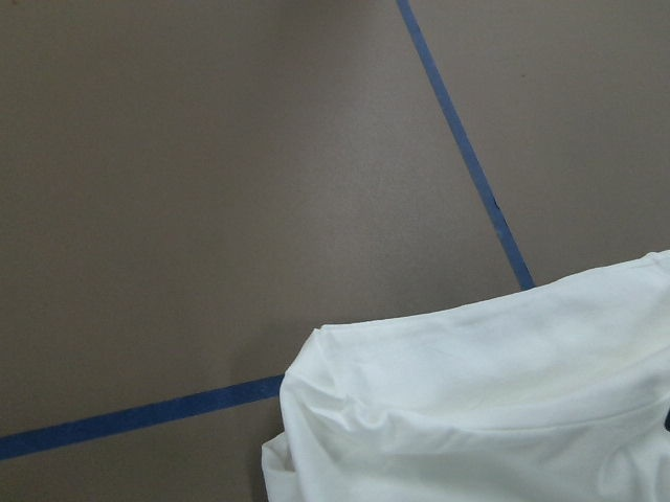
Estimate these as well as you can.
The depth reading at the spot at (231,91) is thirty-two centimetres.
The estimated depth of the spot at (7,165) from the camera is twenty-seven centimetres.
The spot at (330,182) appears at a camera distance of thirty centimetres.
